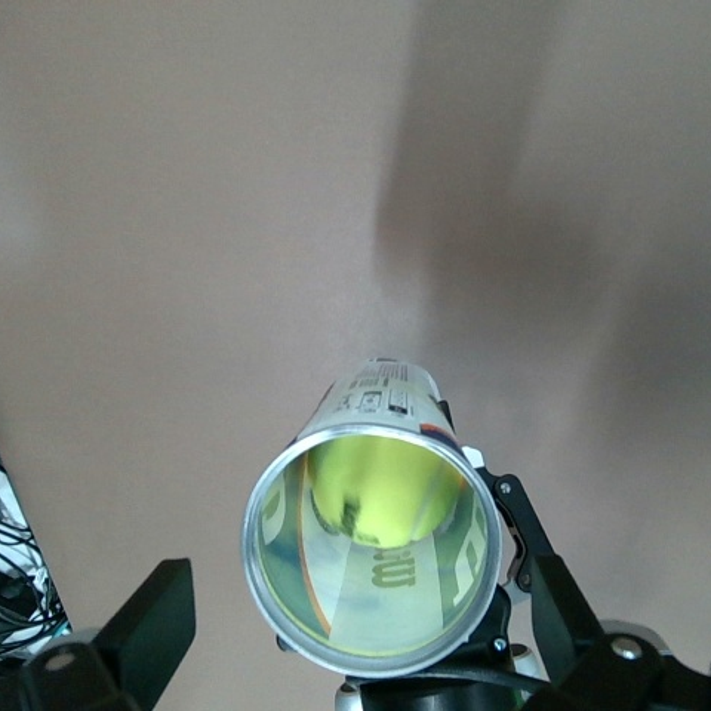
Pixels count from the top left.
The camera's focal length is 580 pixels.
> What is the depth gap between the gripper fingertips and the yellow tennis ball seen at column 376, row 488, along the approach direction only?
About 3.5 in, forward only.
